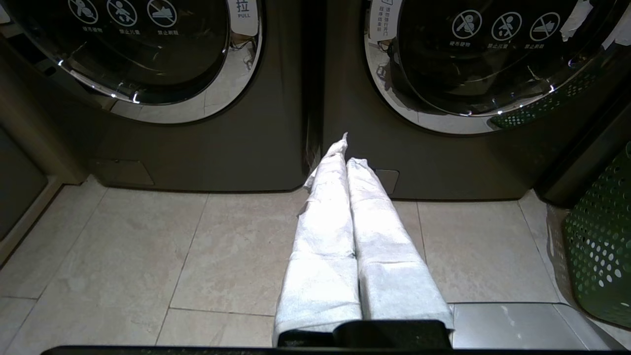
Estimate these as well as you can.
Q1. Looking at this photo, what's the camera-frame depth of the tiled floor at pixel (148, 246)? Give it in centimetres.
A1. 94.0 cm.

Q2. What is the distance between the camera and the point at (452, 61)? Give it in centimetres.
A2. 68.7 cm.

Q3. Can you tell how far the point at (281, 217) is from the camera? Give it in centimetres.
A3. 100.9 cm.

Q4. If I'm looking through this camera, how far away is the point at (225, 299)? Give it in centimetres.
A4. 84.8 cm.

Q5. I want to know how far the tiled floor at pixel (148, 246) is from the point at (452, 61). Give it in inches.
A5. 36.1 in.

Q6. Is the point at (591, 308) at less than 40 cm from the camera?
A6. No.

